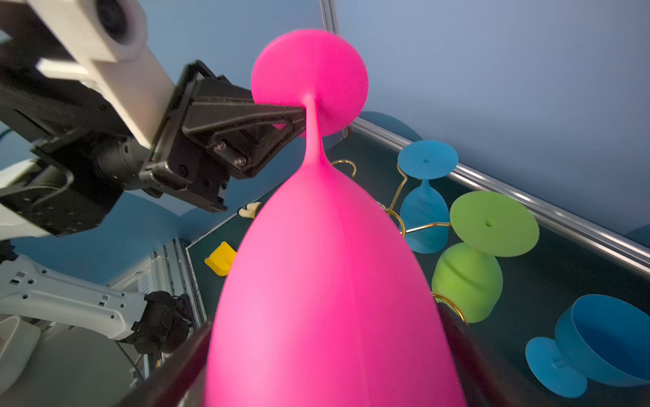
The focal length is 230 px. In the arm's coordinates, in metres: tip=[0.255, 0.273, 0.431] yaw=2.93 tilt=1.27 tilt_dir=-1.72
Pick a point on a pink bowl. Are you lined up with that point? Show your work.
Pink bowl: pixel (324, 282)
Spot straight below the gripper: (324, 317)
Offset right in the picture ≈ 0.008 m
Offset up in the picture ≈ -0.005 m, ignoring height (the point only appears above the landing spot because of the viewpoint)
Picture right, in the arm's axes = (cos(yaw), sin(yaw)) = (cos(2.93), sin(2.93)) = (-0.978, 0.210)
Picture up, in the arm's axes = (-sin(yaw), cos(yaw)) = (-0.210, -0.978)
Move = offset right × picture right + offset up × picture up = 0.008 × (-0.978, 0.210) + (-0.005) × (-0.210, -0.978) = (-0.007, 0.007) m
Target = tip + move = (0.255, 0.273) + (-0.007, 0.007) = (0.248, 0.280) m
Distance to move = √((-0.007)² + 0.007²) = 0.010 m
Lined up (within 0.02 m)? 0.010 < 0.02, so yes
